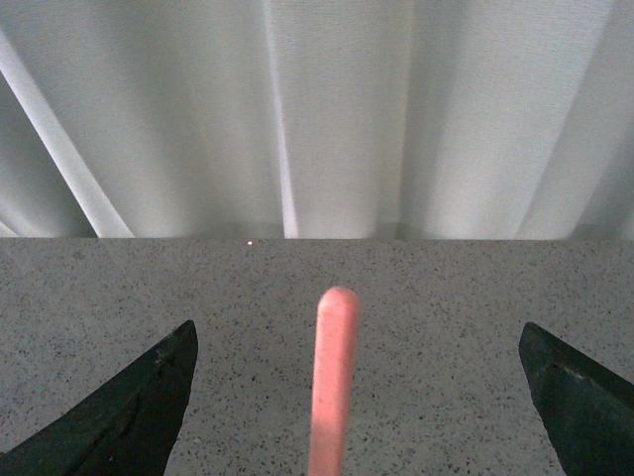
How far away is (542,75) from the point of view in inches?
10.09

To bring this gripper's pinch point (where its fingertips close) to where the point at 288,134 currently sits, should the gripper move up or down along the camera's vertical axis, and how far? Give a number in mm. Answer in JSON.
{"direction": "up", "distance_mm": 105}

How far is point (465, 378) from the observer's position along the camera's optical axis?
27.6 cm

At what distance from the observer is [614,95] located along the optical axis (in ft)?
0.877

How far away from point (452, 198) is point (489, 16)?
148 millimetres

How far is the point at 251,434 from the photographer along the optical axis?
10.14 inches

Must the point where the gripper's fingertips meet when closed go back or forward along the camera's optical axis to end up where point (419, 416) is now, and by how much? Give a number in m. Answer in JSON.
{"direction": "forward", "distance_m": 0.159}

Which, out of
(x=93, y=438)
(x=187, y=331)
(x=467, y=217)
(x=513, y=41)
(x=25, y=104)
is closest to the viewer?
(x=93, y=438)

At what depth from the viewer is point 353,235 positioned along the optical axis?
15.30 inches

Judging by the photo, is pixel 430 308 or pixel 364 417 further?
pixel 430 308

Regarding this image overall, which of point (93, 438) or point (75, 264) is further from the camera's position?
point (75, 264)

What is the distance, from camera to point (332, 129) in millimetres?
300

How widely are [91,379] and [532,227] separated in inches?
15.29

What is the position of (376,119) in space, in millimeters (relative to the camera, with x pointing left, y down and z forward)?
(-45, -95, 302)

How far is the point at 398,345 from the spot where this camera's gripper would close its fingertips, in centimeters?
21.1

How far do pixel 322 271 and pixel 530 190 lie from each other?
0.612 feet

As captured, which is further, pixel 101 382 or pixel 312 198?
pixel 312 198

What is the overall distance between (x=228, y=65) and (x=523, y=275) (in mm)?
299

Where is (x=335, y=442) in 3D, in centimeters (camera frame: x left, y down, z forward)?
(-0.4, 4.2, 8.2)

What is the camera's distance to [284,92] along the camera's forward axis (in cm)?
27.5

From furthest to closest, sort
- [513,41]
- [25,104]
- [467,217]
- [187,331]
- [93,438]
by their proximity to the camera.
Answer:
1. [467,217]
2. [25,104]
3. [513,41]
4. [187,331]
5. [93,438]

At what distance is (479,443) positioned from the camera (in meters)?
0.245

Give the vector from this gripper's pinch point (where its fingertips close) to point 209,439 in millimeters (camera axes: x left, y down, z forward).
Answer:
(79, 106, 156)

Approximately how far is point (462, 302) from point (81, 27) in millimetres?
340

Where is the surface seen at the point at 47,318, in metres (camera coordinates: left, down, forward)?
(0.234, 0.065, 0.337)

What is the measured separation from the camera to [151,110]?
31.6 cm

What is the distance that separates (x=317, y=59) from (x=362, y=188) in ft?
0.402
